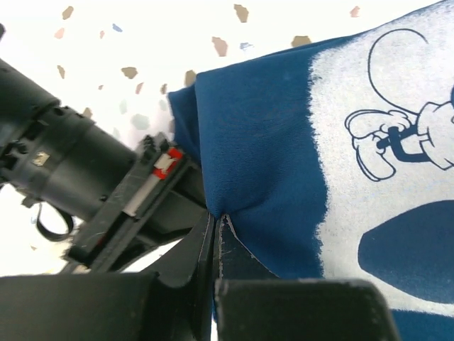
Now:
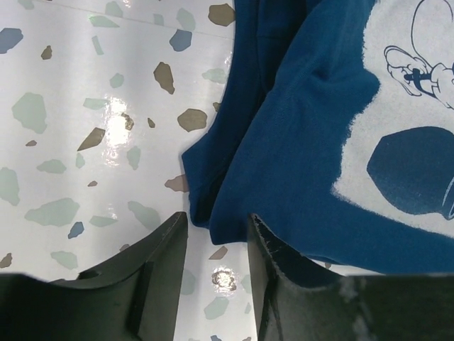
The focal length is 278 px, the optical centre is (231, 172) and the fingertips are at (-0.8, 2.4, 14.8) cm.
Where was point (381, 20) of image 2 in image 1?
[333, 92]
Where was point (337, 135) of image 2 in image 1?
[306, 246]
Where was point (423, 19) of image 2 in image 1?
[382, 66]
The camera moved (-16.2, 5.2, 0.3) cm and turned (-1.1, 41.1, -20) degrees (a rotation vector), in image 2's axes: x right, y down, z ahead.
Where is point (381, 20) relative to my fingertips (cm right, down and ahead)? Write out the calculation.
Match in image 1: (333, 92)
Lens distortion: small
With the camera's turn undone = (333, 92) rotated by (1.1, -41.1, 20) degrees = (152, 92)
Shift in x = 152 - 381 = -229 px
Pixels from centre = 152 - 231 = -79 px
Depth = (focal length * move right - pixels from centre * move ahead) / shift = (278 * (-16.2) - (-79) * 0.3) / (-229) = (-4503.6 - (-23.7)) / (-229) = -4479.9 / (-229) = 19.6 cm
Right of the camera: about 10.8 cm
Down from the camera: about -10.9 cm
From the fingertips = (right, down, depth) - fingertips = (10.8, -10.9, 19.6) - (-0.8, 2.4, 14.8) = (11.6, -13.3, 4.8) cm
Would the fingertips close on that exact spot? no
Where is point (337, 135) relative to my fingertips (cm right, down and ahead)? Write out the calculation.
Match in image 1: (306, 246)
Lens distortion: small
With the camera's turn undone = (306, 246) rotated by (1.1, -41.1, 20) degrees = (66, 233)
Shift in x = 66 - 337 = -271 px
Pixels from centre = 66 - 231 = -165 px
Depth = (focal length * move right - pixels from centre * move ahead) / shift = (278 * (-16.2) - (-165) * 0.3) / (-271) = (-4503.6 - (-49.5)) / (-271) = -4454.1 / (-271) = 16.4 cm
Right of the camera = (x - centre x) * depth / focal length = (337 - 231) * 16.4 / 278 = 6.3 cm
Down from the camera = (y - centre y) * depth / focal length = (135 - 172) * 16.4 / 278 = -2.2 cm
From the fingertips = (right, down, depth) - fingertips = (6.3, -2.2, 16.4) - (-0.8, 2.4, 14.8) = (7.1, -4.6, 1.6) cm
Would the fingertips close on that exact spot? no
